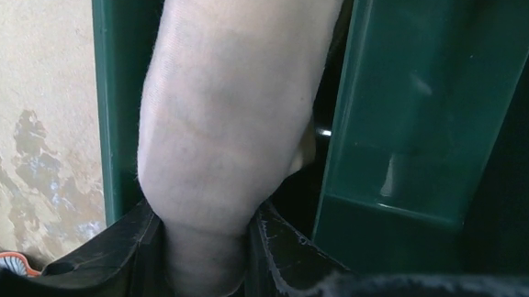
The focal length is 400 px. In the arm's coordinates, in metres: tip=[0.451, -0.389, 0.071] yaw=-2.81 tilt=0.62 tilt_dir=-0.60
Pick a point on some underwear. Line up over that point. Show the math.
Underwear: pixel (241, 82)
Spot straight below the gripper: (259, 135)
Error right in the image: about 0.024 m (measured in the arm's xy plane; from this camera angle, the point appears left of the landing spot)
Error up in the image: about 0.050 m
Image right, in the arm's axes = (cos(yaw), sin(yaw)) = (cos(-2.81), sin(-2.81)) = (-0.946, -0.326)
Image up, in the arm's axes = (-sin(yaw), cos(yaw)) = (0.326, -0.946)
Move = error right * image right + error up * image up = 0.024 * (-0.946, -0.326) + 0.050 * (0.326, -0.946) = (-0.006, -0.055) m
Target = tip + move = (0.451, -0.389) + (-0.006, -0.055) = (0.445, -0.444) m
Distance to move = sqrt((-0.006)^2 + (-0.055)^2) = 0.055 m
Lined up before moving (within 0.02 m)? 0.055 >= 0.02, so no
